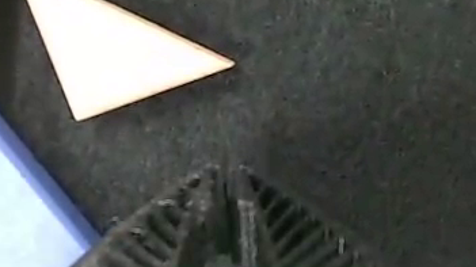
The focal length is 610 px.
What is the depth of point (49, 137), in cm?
13.8
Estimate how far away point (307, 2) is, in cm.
13.5
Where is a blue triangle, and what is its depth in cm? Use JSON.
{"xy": [8, 222], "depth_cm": 13.2}
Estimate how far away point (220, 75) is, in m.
0.136
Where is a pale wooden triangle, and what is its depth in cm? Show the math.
Position in the image: (113, 53)
Edges: (73, 119), (125, 10)
Apparent span = sqrt((125 - 73)^2 + (119 - 10)^2) = 121 px
True span ≈ 2.6 cm
Distance from the camera = focal length * true span / apparent span = 610 * 2.6 / 121 = 13.1 cm
